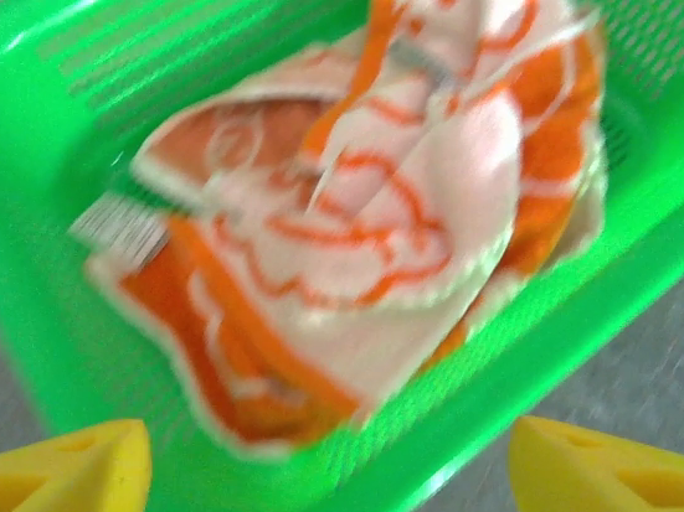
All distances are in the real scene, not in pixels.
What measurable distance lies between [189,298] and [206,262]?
2.1 cm

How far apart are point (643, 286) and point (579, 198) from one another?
0.240ft

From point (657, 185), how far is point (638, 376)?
10.5cm

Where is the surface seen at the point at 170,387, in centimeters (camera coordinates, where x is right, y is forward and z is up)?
(-7.8, 21.7, -6.0)

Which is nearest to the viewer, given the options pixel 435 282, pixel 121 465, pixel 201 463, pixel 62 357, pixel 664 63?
pixel 121 465

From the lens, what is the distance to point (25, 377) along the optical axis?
0.529 ft

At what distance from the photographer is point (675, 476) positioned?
0.071 metres

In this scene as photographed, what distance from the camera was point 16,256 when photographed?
182 mm

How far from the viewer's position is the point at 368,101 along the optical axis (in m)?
0.261

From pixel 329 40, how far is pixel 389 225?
149mm

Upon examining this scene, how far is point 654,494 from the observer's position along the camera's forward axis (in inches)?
2.87

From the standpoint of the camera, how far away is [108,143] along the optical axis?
0.275m

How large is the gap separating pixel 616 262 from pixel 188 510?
0.182 metres

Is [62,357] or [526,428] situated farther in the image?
[62,357]

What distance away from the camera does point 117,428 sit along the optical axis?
0.084 m

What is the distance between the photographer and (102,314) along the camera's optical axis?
0.206 m

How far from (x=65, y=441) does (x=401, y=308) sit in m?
0.160

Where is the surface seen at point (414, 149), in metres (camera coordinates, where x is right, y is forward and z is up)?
(0.034, 0.231, 0.050)

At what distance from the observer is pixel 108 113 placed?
26.5cm

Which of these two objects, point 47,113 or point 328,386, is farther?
point 47,113

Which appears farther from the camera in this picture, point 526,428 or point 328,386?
point 328,386

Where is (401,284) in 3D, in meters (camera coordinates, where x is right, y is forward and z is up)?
(0.027, 0.219, -0.013)

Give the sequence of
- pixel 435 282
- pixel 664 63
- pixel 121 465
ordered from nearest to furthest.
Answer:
pixel 121 465, pixel 435 282, pixel 664 63
